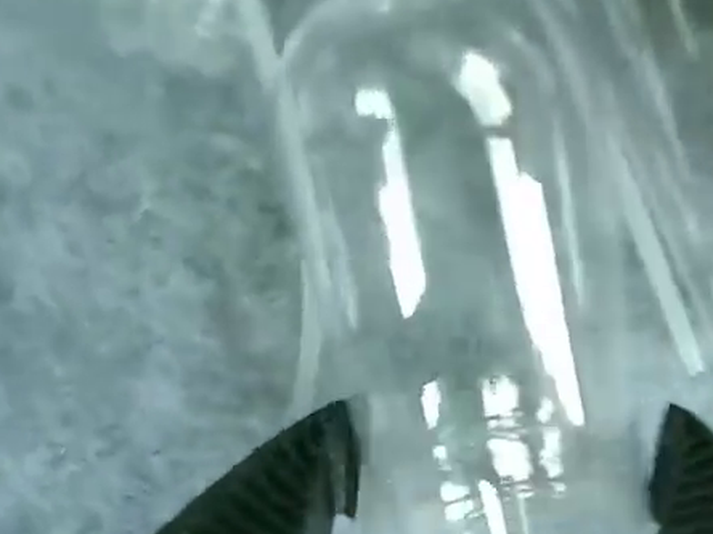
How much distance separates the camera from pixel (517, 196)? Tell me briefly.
Close to 5in.
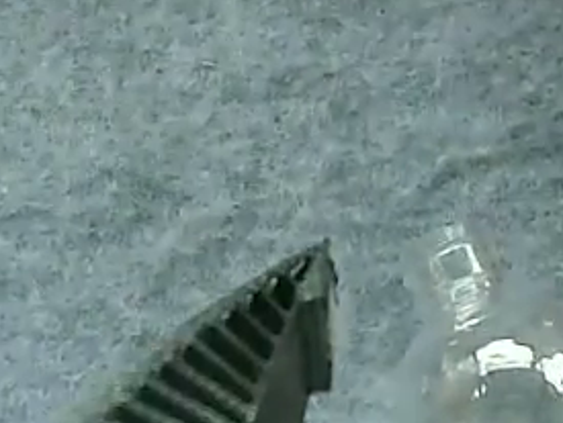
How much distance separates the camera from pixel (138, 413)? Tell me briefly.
Close to 4in.
